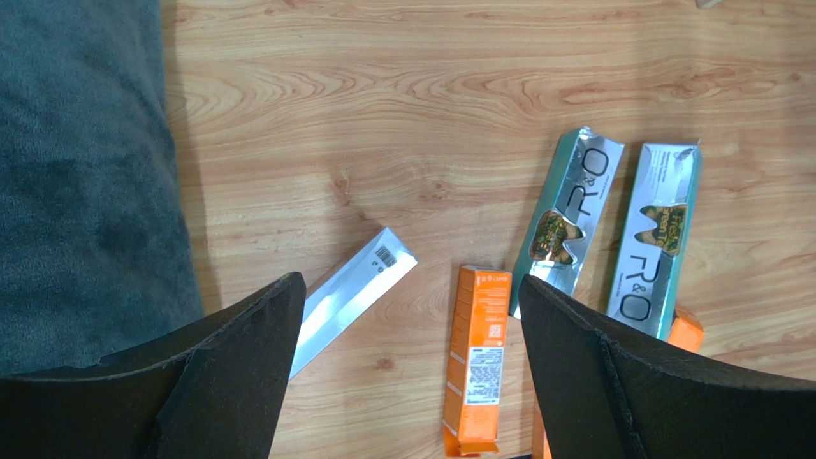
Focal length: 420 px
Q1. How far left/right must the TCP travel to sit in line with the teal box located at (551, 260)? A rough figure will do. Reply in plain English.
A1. 124 mm to the right to line up with the teal box located at (551, 260).

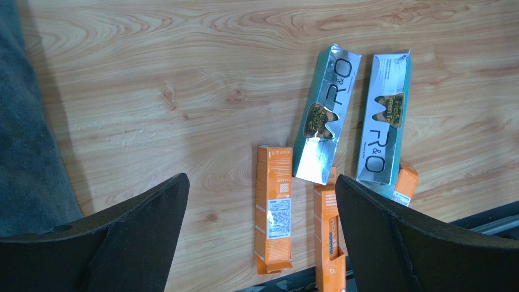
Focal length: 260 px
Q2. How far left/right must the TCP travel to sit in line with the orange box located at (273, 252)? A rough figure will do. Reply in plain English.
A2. 14 mm to the right to line up with the orange box located at (273, 252).

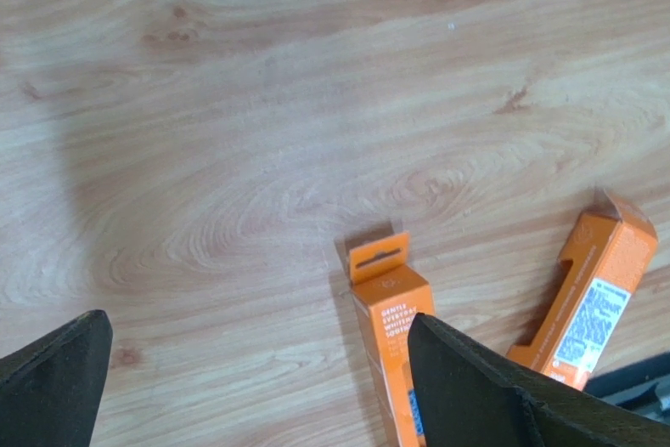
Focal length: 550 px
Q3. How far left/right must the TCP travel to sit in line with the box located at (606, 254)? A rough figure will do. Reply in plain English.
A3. 202 mm to the right to line up with the box located at (606, 254).

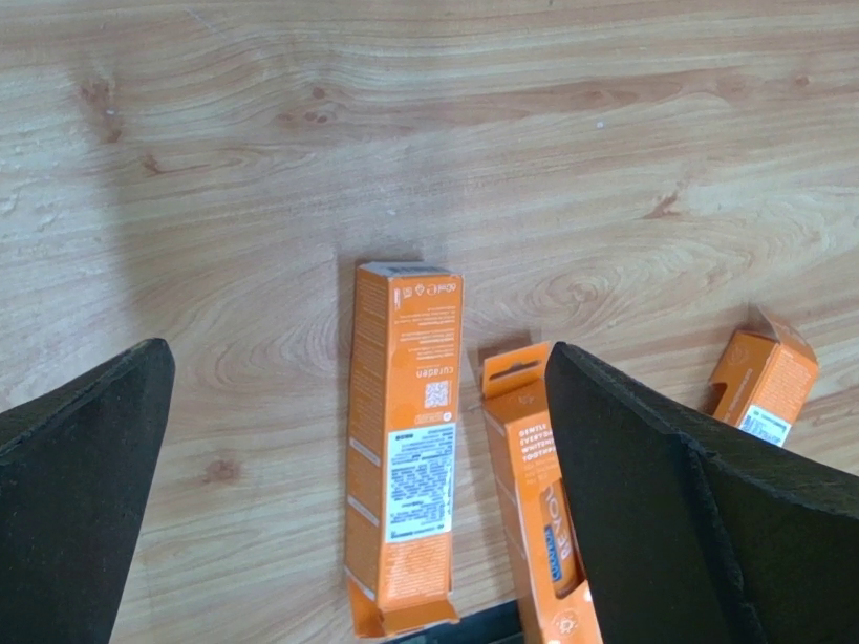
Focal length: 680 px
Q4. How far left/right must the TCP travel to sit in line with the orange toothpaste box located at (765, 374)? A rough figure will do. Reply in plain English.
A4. 213 mm to the right to line up with the orange toothpaste box located at (765, 374).

